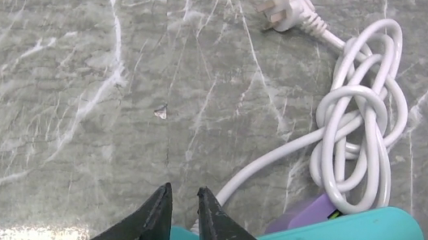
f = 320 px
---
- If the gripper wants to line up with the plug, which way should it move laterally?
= right
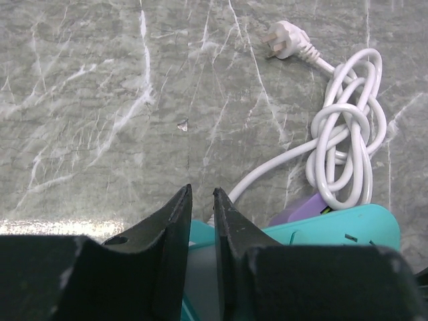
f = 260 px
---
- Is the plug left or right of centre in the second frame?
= right
